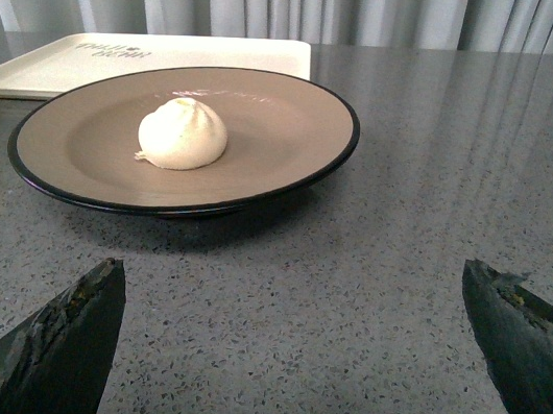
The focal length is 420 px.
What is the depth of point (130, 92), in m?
0.340
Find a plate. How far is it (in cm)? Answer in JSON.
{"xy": [260, 120], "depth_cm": 32.9}
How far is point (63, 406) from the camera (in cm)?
7.4
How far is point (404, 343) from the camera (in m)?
0.181
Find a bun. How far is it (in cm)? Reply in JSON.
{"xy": [184, 134], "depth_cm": 26.4}
